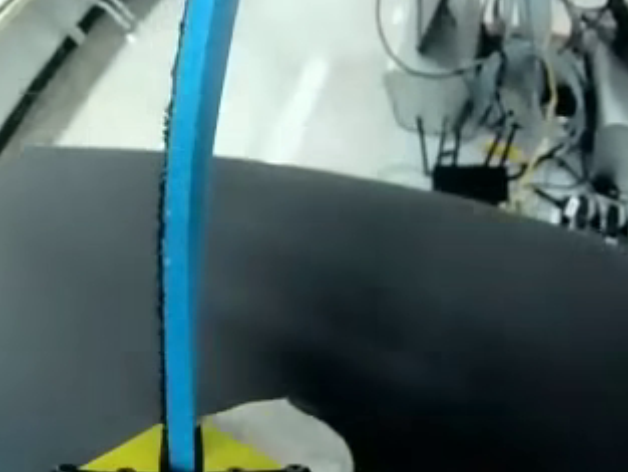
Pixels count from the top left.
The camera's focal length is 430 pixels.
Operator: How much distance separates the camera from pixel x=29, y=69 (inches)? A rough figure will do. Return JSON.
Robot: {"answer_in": 96}
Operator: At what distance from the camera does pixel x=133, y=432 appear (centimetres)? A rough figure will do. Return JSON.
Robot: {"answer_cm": 27}
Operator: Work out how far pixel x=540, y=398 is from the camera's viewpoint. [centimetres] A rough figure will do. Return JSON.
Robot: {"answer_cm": 21}
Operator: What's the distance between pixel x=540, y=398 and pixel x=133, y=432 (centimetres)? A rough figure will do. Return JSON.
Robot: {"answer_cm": 28}
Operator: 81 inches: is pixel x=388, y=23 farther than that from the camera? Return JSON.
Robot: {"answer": false}
